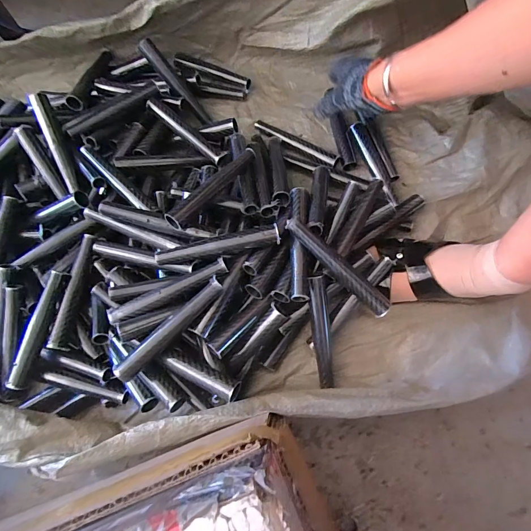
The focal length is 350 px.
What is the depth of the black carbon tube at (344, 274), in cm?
41.3
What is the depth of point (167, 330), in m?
0.383
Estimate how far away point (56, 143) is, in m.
0.475
